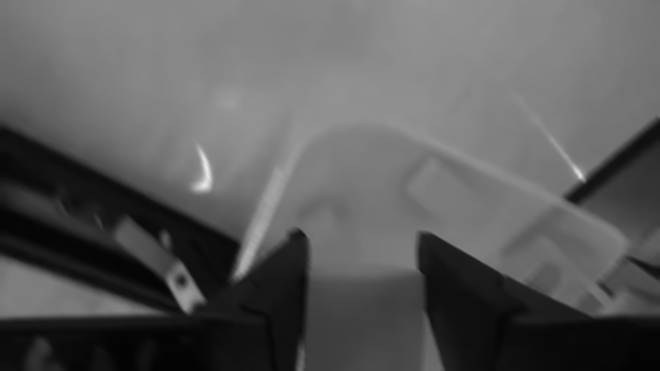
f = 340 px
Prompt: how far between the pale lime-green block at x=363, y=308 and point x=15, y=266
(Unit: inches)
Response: ~11.2 inches

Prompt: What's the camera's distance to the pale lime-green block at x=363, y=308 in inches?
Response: ~3.9 inches

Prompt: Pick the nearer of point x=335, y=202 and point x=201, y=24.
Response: point x=201, y=24

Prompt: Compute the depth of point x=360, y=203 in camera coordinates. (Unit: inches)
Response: ~10.3 inches

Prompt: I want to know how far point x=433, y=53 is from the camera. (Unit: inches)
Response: ~8.2 inches

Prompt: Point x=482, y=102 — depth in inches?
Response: ~9.2 inches

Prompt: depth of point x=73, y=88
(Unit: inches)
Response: ~7.4 inches

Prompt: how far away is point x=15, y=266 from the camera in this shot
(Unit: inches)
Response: ~9.6 inches

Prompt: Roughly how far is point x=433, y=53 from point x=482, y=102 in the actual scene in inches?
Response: ~2.1 inches

